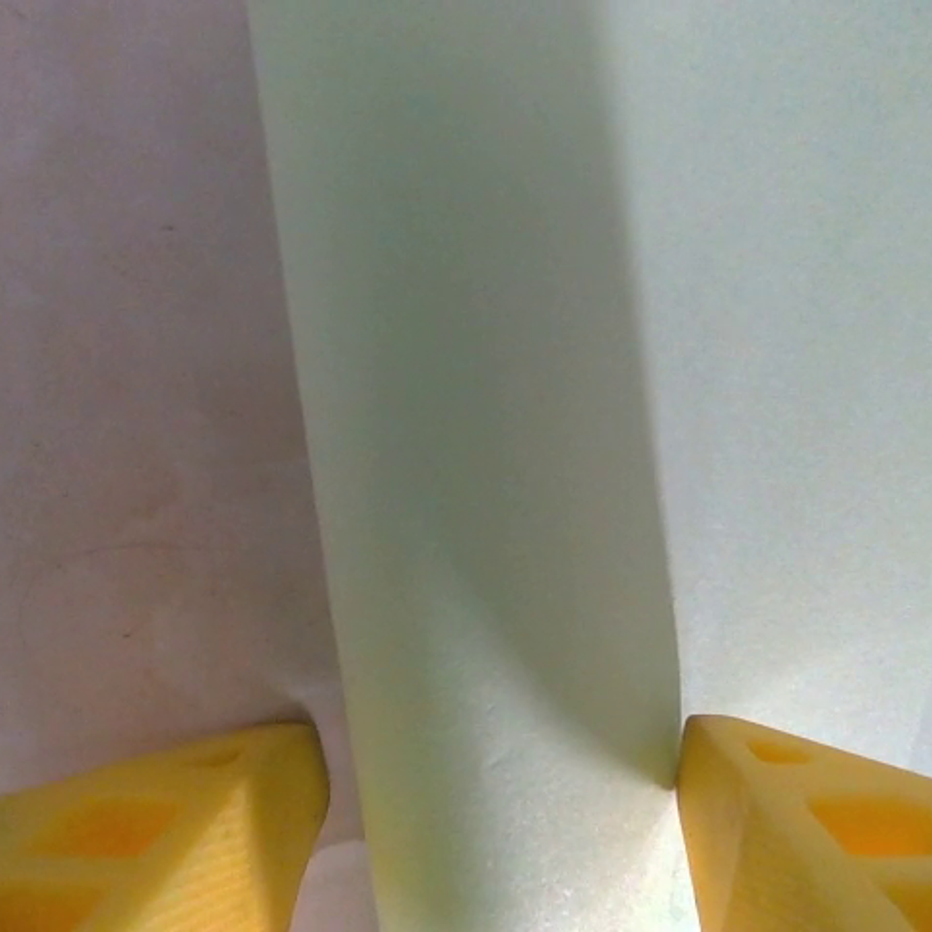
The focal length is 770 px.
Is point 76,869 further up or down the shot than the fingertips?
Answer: down
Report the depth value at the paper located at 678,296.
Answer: 7.9 cm
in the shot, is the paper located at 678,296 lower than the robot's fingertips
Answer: no
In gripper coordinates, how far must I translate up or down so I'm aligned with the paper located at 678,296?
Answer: 5.4 cm up
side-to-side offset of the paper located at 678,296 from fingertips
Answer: 1.9 cm to the right
